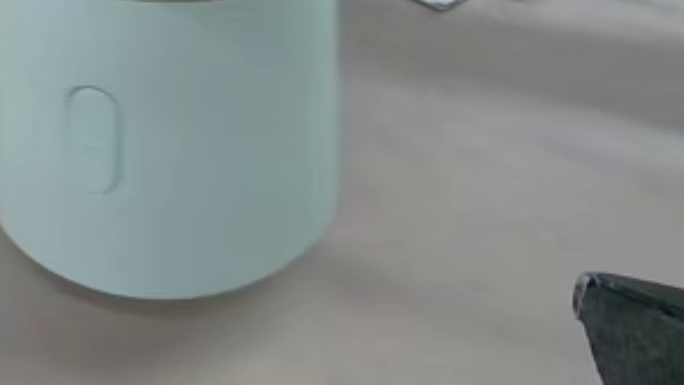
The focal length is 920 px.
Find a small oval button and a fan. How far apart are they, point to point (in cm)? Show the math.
Small oval button: pixel (93, 114), depth ≈ 17.6 cm
Fan: pixel (161, 103), depth ≈ 17.2 cm
Difference across the image ≈ 1.3 cm
Depth difference = 17.6 - 17.2 = 0.4 cm
Total distance = √(difference across the image² + depth difference²) = √(1.3² + 0.4²) = 1.4 cm
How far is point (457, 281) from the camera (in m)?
0.229
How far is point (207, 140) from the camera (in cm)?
17.7
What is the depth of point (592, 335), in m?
0.100
